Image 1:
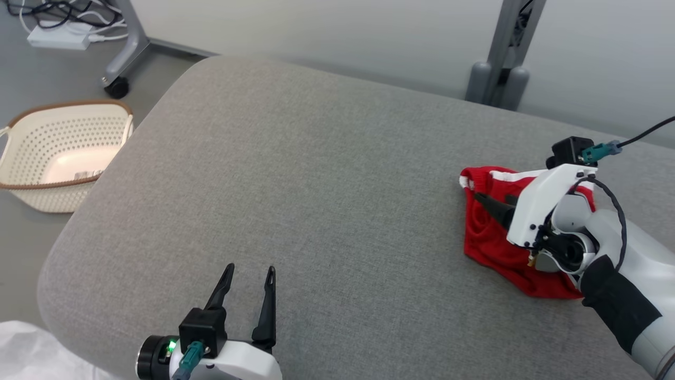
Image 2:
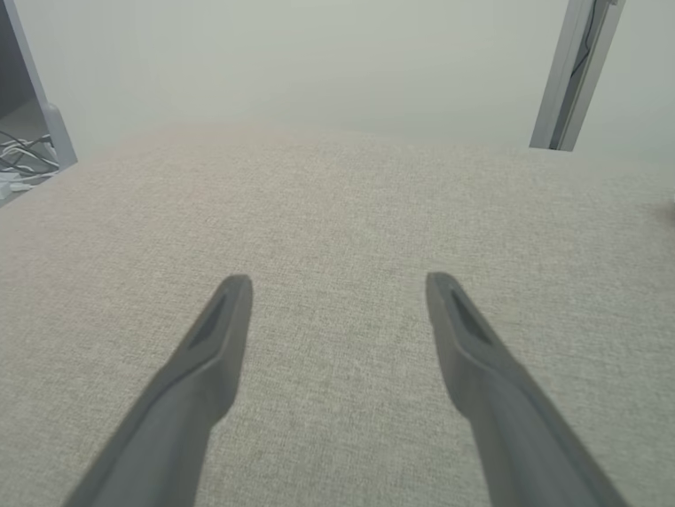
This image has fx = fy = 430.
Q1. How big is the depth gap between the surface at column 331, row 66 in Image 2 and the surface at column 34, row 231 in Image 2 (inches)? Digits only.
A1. 16.0

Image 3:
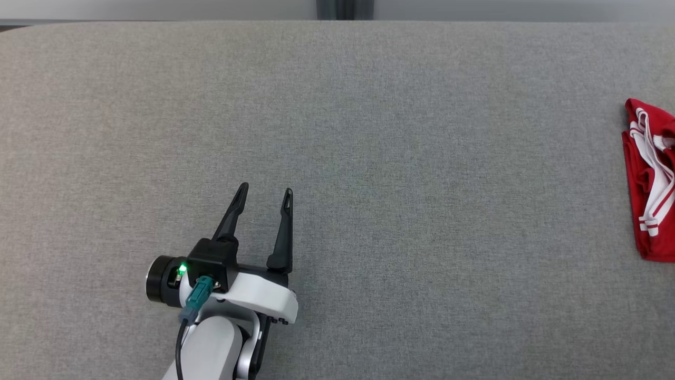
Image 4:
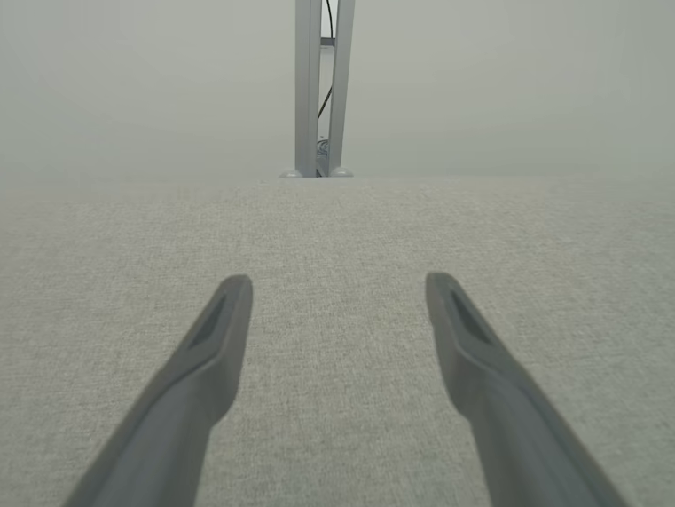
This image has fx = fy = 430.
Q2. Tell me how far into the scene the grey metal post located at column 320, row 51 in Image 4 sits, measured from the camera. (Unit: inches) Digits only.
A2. 22.1

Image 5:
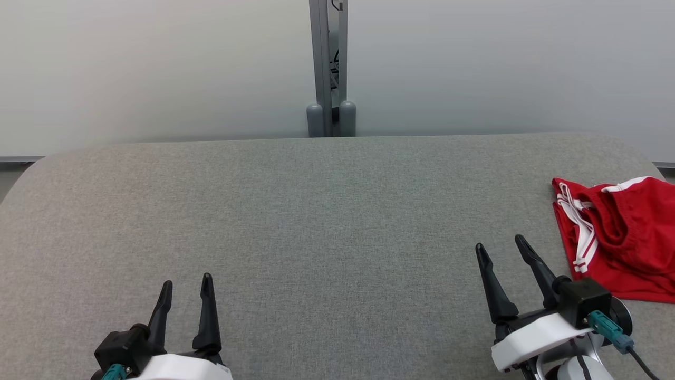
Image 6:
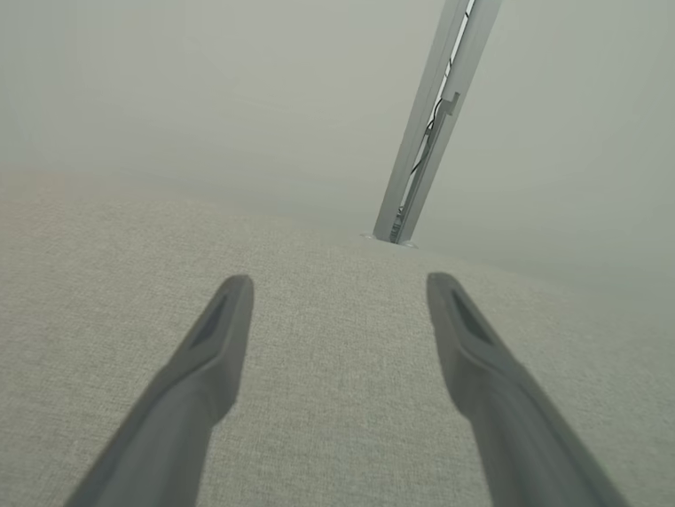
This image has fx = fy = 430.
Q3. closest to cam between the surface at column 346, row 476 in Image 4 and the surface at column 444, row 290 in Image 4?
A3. surface at column 444, row 290 in Image 4

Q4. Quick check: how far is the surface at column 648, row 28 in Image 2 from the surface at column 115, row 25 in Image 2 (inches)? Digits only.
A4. 33.6

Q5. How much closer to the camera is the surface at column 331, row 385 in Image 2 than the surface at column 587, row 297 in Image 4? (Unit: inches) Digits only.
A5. 1.4

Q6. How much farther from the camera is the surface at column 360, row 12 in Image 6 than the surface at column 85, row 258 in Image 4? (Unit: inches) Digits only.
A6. 14.4

